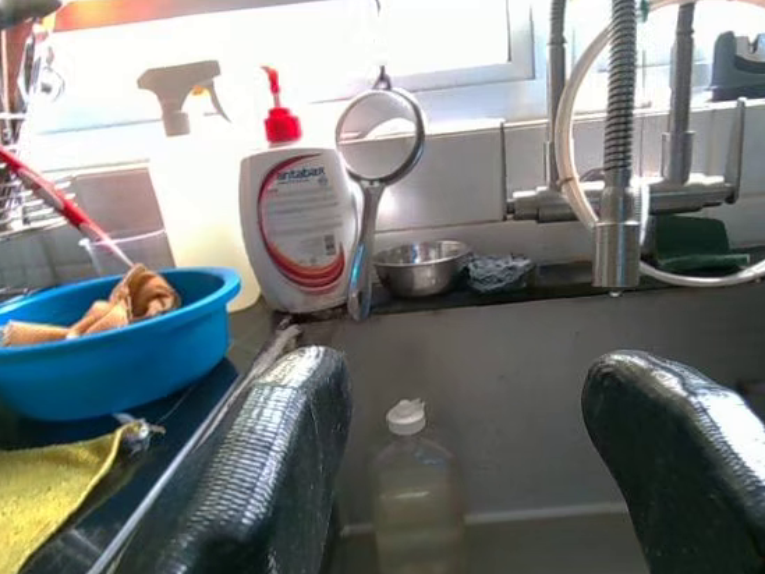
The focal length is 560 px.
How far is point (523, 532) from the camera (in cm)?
53.8
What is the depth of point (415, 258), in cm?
50.3
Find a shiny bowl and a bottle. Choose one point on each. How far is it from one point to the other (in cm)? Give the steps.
Shiny bowl: at (418, 269), depth ≈ 46.9 cm
Bottle: at (414, 478), depth ≈ 45.9 cm
Gap across the image ≈ 17.4 cm
Depth gap = 46.9 - 45.9 = 1.0 cm
Straight-line distance = √(gap across the image² + depth gap²) = √(17.4² + 1.0²) = 17.4 cm
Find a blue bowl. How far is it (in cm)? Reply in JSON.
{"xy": [114, 371], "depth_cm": 31.3}
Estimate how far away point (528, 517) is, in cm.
55.1
